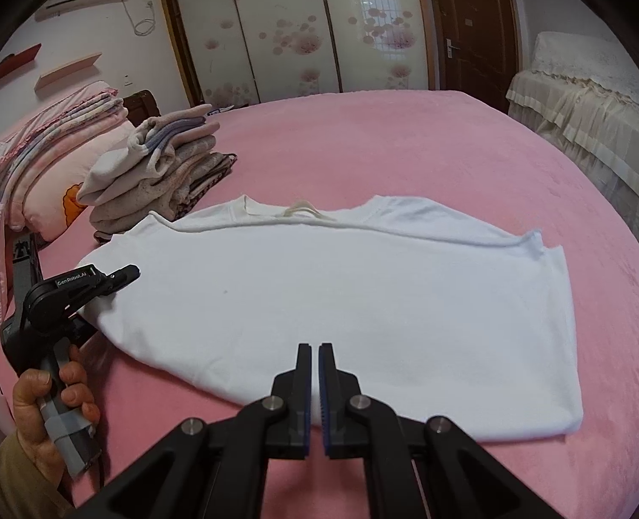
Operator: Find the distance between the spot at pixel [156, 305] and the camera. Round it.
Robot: About 21 cm.
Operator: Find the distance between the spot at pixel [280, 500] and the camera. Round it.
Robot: About 10 cm.
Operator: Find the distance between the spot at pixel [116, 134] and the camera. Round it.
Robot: About 73 cm.
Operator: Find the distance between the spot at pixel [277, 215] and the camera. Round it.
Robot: About 31 cm.
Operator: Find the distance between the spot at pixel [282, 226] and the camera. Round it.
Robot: About 29 cm.
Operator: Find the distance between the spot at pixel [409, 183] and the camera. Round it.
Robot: About 33 cm.
